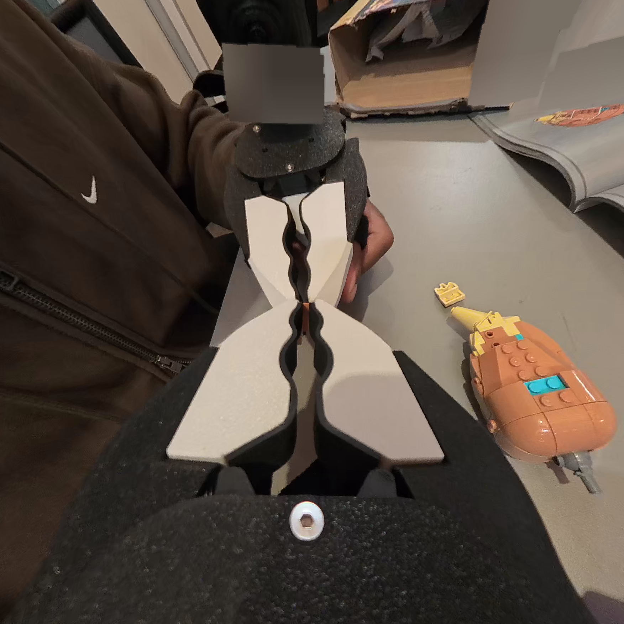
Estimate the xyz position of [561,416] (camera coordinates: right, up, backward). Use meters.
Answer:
(0.112, -0.047, -0.130)

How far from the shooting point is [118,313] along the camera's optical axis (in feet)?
0.745

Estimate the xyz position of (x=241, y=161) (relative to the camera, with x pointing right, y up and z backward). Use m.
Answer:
(-0.046, 0.097, -0.188)

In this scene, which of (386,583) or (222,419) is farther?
(222,419)

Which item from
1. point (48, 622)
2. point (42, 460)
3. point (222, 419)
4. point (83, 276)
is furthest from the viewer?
point (83, 276)

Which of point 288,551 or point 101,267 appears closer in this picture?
point 288,551

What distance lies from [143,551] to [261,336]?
65mm

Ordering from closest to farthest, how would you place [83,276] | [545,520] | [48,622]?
[48,622]
[545,520]
[83,276]

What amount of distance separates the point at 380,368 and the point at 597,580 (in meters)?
0.163

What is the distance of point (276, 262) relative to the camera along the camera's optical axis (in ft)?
0.551

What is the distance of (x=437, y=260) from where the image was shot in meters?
0.253

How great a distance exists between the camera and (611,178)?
0.724 feet

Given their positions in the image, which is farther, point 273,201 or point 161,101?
point 161,101

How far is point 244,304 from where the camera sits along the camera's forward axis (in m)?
0.307

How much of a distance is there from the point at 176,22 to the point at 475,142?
11.089 ft

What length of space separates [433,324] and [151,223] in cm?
26.9

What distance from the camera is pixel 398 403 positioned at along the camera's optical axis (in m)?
0.077

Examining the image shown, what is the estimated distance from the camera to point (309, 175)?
0.592 ft

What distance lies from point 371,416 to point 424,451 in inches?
0.55

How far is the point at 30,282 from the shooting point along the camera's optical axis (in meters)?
0.179

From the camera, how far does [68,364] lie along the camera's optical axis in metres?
0.194

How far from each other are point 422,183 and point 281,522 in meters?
0.334

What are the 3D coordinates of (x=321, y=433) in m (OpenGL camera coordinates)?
(0.002, -0.031, -0.071)
